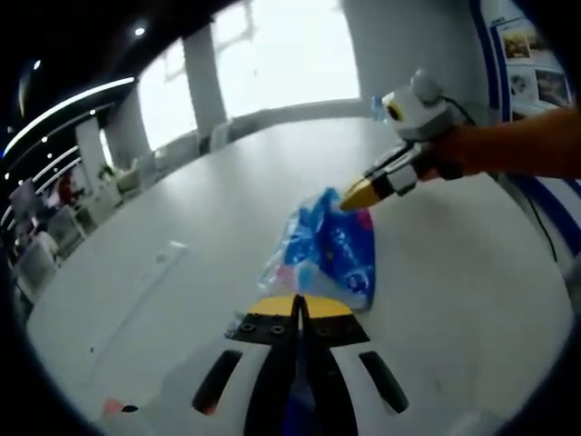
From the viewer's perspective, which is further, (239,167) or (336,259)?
(239,167)

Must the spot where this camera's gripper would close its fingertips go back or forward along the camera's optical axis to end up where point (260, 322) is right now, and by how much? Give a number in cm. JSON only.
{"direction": "back", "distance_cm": 4.5}

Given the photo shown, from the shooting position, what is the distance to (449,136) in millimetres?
162

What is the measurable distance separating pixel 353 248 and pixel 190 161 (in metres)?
2.380

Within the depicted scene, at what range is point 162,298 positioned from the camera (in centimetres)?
17.1

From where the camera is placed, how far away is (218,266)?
0.693 ft

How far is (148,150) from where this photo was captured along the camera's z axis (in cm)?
314.3

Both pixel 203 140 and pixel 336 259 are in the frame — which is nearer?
pixel 336 259

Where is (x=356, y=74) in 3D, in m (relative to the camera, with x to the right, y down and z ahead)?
(0.613, -1.472, 1.587)

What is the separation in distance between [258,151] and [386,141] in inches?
19.46

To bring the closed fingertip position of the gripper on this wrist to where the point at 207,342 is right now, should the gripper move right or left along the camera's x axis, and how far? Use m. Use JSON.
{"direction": "left", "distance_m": 0.077}

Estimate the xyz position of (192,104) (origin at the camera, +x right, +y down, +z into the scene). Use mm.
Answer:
(-1653, -1693, 2342)

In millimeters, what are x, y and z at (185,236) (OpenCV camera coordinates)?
(-187, 39, 280)

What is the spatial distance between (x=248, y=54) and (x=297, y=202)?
2.528m

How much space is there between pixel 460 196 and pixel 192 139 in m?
2.454

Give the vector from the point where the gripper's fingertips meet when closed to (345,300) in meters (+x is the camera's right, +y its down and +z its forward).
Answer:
(0.041, 0.020, 0.017)

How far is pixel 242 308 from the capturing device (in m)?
0.158

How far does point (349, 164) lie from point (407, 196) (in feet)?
0.615

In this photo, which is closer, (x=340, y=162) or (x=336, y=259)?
(x=336, y=259)

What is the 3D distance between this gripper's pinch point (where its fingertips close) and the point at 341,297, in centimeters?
4.5

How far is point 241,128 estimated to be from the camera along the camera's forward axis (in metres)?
2.358

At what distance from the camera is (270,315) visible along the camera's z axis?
8.8 centimetres

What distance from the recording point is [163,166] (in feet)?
6.620

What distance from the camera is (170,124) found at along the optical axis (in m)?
2.700

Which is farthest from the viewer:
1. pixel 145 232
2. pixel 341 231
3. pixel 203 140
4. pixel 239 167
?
pixel 203 140

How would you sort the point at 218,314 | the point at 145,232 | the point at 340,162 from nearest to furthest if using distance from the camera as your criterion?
the point at 218,314 < the point at 145,232 < the point at 340,162

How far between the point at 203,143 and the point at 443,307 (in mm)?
2504
